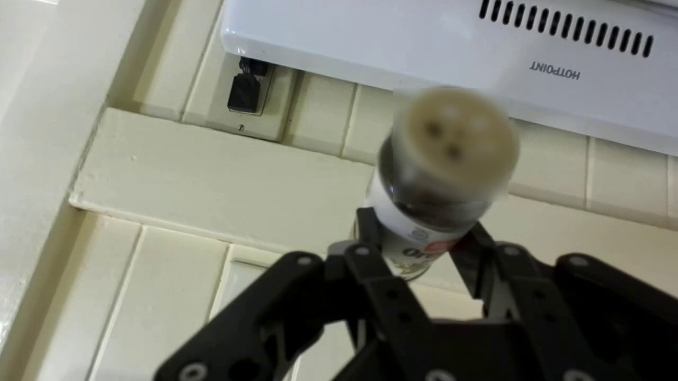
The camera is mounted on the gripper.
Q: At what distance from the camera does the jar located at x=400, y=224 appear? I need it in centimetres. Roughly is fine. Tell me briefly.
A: That's 14 cm.
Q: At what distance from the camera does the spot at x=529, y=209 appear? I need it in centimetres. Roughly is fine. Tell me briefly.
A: That's 36 cm.
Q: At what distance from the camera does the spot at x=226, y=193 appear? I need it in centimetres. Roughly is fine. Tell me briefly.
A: That's 34 cm.
